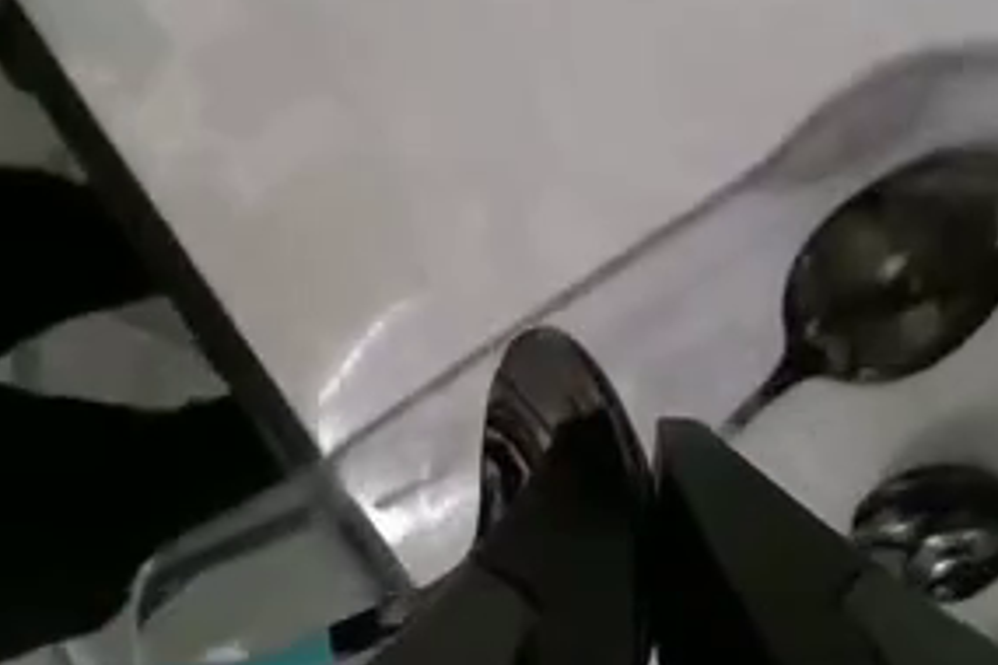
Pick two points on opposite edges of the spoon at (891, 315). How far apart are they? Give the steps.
Real size ~ 4.1 cm
Edge pixels: (811, 235), (937, 361)
Apparent size = sqrt((937 - 811)**2 + (361 - 235)**2) = 178 px
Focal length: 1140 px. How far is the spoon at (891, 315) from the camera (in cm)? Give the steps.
Distance = focal length * real size / apparent size = 1140 * 4.1 / 178 = 26.3 cm
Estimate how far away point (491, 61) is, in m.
0.317
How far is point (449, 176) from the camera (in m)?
0.332
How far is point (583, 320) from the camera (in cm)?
31.9
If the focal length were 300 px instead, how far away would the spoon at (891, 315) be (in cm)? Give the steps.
Distance = focal length * real size / apparent size = 300 * 4.1 / 178 = 6.9 cm
